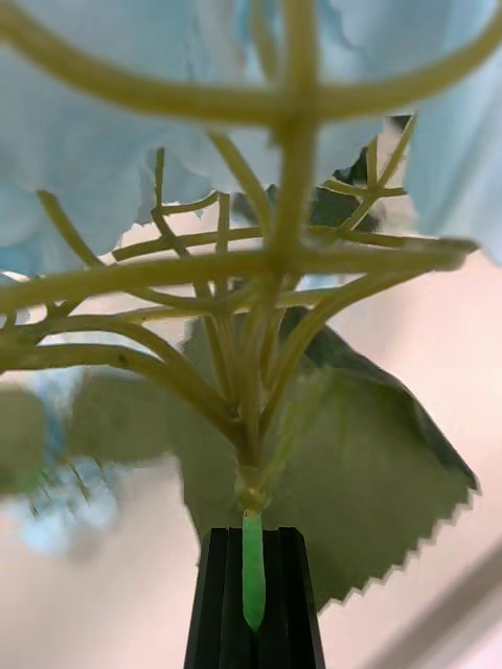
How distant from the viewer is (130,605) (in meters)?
0.350

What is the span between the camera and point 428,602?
303 mm

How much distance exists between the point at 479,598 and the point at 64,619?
1.126 ft

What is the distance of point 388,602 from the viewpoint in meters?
0.309

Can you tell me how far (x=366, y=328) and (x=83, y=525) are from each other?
0.999 ft

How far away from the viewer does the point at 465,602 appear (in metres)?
0.298

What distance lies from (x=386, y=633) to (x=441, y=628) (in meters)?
0.040

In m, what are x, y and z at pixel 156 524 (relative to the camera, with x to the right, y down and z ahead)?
(-0.077, 0.163, 0.354)

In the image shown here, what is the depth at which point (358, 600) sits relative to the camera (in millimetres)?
313

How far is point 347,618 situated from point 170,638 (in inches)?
5.81

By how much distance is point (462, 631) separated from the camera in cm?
29.6

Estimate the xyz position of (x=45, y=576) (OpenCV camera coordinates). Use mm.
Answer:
(-182, 219, 370)

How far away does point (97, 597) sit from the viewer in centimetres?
35.7

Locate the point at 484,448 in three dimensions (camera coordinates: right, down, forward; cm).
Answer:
(18.1, 8.6, 30.8)

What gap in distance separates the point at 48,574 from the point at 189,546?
0.458 feet

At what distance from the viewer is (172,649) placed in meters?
0.338

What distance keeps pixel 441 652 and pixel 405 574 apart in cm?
5.7

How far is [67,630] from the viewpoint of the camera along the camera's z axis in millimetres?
359
